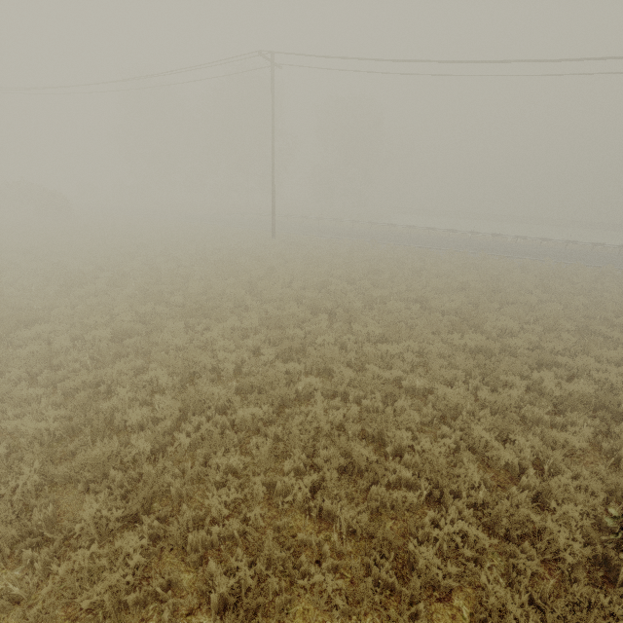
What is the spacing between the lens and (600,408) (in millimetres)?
7773

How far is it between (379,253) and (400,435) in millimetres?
16445

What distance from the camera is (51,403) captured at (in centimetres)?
659

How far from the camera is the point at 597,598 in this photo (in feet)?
13.5

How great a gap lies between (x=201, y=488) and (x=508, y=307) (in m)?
13.3

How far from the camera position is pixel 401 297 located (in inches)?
541

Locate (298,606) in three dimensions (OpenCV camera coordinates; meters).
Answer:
(-0.16, 3.67, 3.87)

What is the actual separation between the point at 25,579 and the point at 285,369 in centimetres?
530

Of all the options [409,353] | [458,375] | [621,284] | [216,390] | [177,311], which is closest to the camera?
[216,390]

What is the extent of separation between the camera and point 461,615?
12.7 feet

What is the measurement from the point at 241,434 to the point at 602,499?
6.18 m

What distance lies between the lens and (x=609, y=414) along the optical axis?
7.05 meters

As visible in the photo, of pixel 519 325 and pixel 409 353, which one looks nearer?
pixel 409 353

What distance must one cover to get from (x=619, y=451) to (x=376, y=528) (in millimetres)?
5517

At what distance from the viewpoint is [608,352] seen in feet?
30.5

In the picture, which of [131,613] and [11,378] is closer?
[131,613]

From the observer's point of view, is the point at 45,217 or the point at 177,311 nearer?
the point at 177,311

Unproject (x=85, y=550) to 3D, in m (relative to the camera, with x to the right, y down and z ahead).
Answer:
(-2.74, 2.90, 3.78)

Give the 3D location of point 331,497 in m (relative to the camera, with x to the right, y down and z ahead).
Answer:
(0.32, 2.94, 4.92)

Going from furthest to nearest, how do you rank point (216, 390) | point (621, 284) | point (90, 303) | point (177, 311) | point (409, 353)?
1. point (621, 284)
2. point (90, 303)
3. point (177, 311)
4. point (409, 353)
5. point (216, 390)

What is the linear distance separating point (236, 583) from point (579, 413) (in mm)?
7765

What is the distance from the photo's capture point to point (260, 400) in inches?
263
